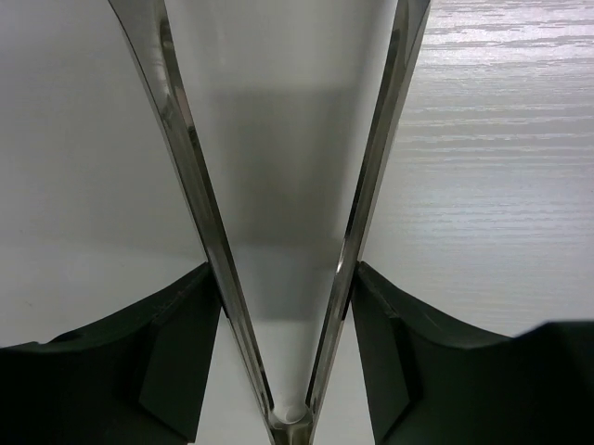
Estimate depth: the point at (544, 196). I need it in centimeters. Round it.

13

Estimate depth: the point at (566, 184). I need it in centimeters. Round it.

13

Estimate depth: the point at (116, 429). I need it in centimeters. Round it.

7

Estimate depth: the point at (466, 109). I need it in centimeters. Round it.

12

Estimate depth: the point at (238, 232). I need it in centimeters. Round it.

15

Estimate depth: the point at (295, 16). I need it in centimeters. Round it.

11

